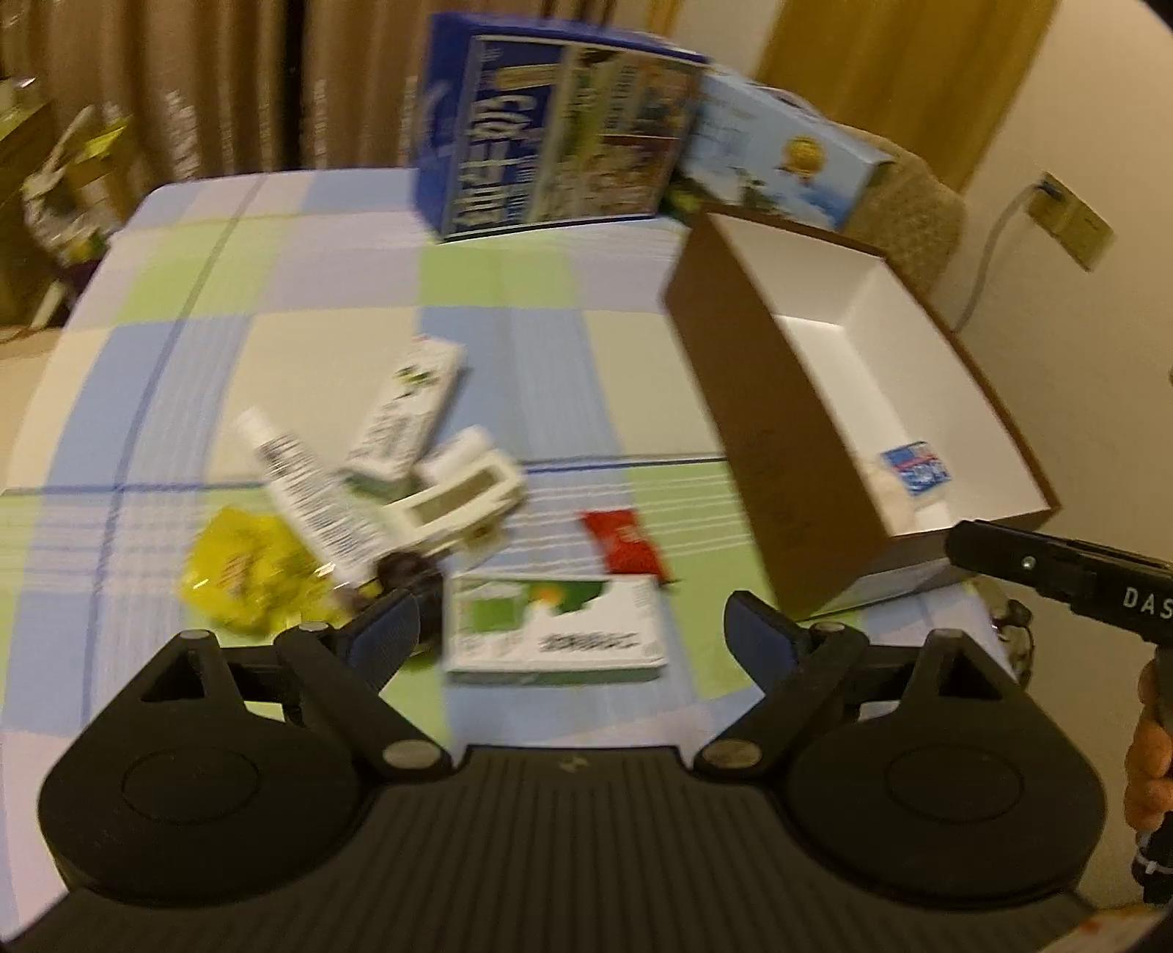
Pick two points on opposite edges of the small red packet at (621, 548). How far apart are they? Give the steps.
True size ≈ 2.9 cm
Edge pixels: (604, 558), (645, 536)
Apparent size = √((645 − 604)² + (558 − 536)²) = 47 px
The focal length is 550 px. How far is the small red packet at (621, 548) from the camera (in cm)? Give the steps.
Distance = focal length × true size ÷ apparent size = 550 × 2.9 ÷ 47 = 33.9 cm
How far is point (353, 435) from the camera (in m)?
0.353
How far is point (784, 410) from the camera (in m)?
0.339
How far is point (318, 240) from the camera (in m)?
0.469
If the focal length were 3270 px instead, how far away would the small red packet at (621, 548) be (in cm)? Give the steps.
Distance = focal length × true size ÷ apparent size = 3270 × 2.9 ÷ 47 = 201.8 cm
